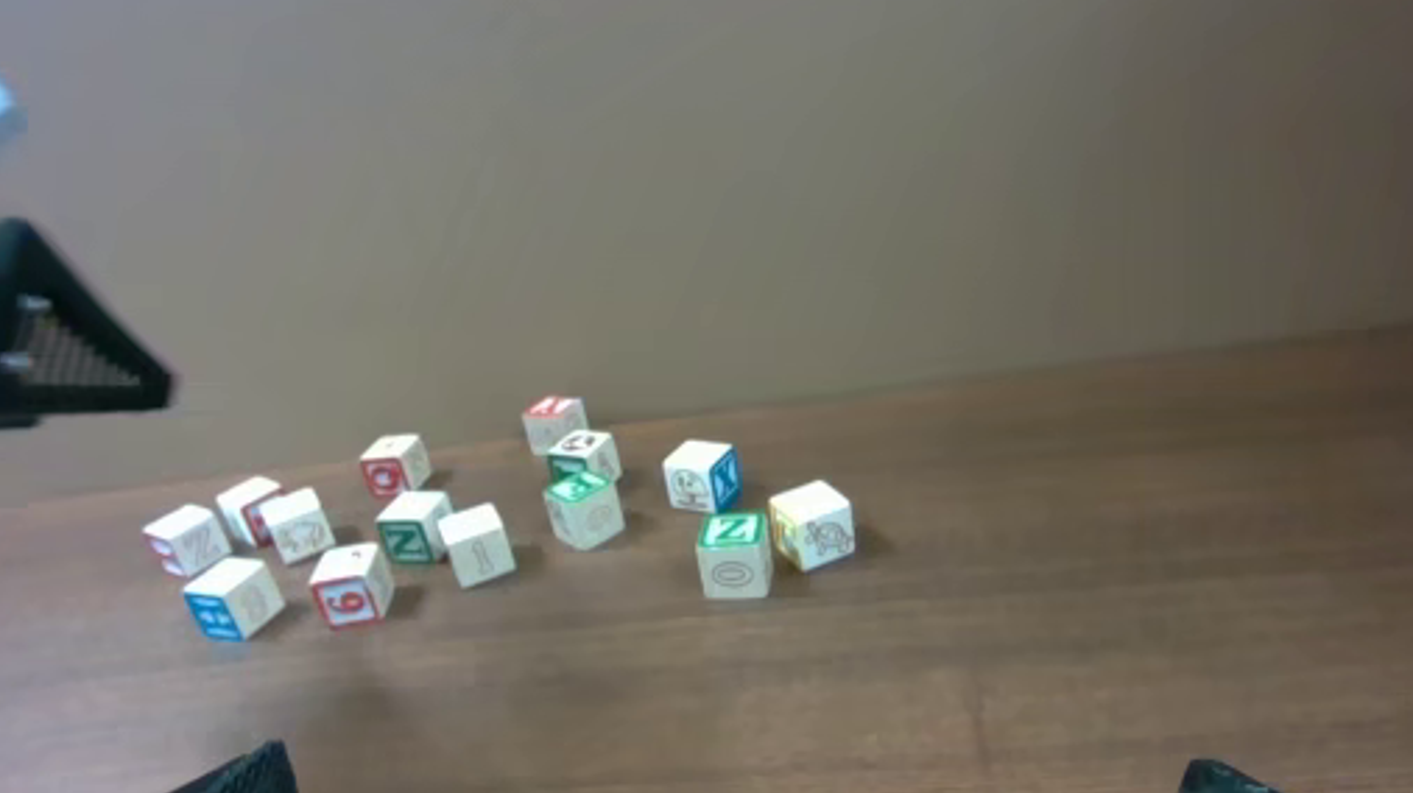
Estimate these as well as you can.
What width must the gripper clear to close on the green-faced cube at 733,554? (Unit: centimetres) 3.4 centimetres
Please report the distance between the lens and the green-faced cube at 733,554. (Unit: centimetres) 42.5 centimetres
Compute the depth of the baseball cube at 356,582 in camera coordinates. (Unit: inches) 17.9 inches
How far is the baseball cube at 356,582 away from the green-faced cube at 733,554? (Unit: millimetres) 192 millimetres
